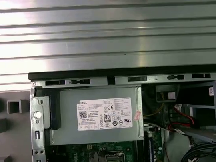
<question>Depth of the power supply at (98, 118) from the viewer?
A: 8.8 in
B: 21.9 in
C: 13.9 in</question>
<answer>A: 8.8 in</answer>
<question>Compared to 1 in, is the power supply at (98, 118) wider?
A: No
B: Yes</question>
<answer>B: Yes</answer>
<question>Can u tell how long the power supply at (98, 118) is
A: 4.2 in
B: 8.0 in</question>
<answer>A: 4.2 in</answer>
